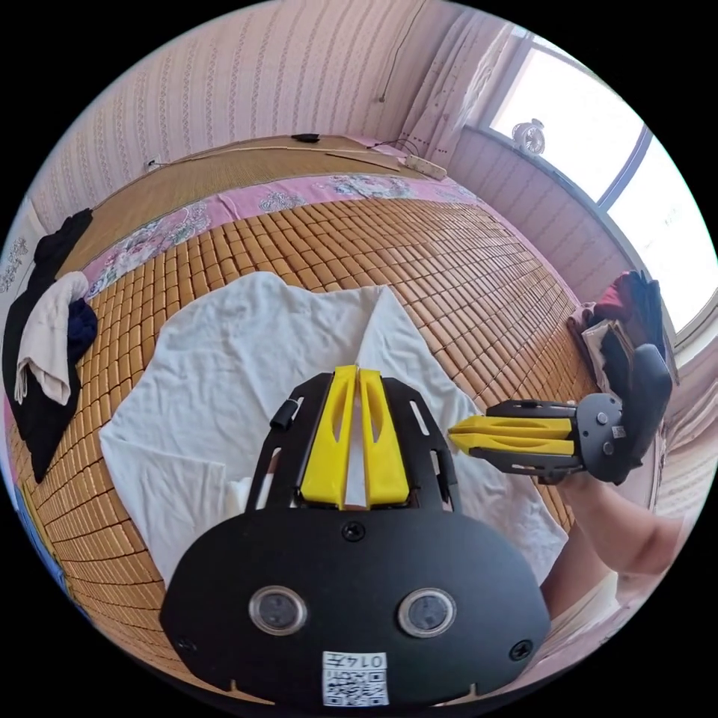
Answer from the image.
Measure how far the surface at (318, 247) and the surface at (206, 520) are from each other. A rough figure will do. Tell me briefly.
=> From the surface at (318, 247) to the surface at (206, 520) it is 39 centimeters.
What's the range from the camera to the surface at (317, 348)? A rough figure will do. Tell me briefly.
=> In camera coordinates, the surface at (317, 348) has a depth of 23 centimeters.
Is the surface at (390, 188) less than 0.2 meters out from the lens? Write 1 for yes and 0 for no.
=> 0
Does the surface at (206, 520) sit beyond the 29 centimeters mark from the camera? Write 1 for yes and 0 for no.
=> 0
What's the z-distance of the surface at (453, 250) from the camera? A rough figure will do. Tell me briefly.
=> The surface at (453, 250) sits 40 centimeters from the camera.
